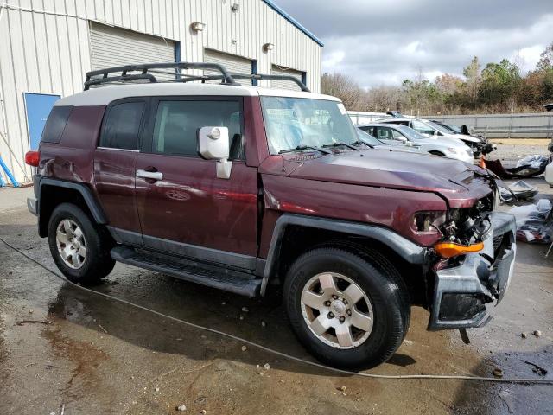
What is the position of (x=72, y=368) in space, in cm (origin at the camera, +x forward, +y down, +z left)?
(318, 118, 150)

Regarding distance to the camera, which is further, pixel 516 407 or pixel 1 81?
pixel 1 81

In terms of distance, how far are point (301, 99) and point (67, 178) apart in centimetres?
253

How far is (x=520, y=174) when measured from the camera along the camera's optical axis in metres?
11.9

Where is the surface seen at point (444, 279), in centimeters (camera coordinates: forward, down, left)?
(275, 46, -106)

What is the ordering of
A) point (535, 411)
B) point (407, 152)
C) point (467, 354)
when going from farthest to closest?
point (407, 152) > point (467, 354) > point (535, 411)

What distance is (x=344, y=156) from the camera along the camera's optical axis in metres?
3.53

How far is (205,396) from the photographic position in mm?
2857

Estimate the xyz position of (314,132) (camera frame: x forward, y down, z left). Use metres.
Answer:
(3.82, -0.66, -0.33)

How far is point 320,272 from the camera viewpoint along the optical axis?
3.04 metres

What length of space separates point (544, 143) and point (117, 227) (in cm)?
3068

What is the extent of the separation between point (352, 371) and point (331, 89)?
1151cm

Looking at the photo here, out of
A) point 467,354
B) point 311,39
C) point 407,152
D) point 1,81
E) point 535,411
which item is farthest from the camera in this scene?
point 311,39

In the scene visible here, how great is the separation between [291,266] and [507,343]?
1.91 meters

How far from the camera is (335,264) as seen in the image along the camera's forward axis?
9.73 ft

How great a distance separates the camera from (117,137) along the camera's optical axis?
4137 millimetres

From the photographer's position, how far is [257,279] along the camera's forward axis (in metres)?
3.45

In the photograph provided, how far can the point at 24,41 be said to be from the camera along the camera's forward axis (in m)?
10.5

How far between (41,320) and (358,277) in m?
2.95

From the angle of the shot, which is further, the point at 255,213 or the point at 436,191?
the point at 255,213

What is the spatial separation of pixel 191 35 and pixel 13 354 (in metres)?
13.1

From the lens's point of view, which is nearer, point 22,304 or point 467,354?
point 467,354

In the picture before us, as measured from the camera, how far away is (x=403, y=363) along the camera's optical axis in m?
3.24
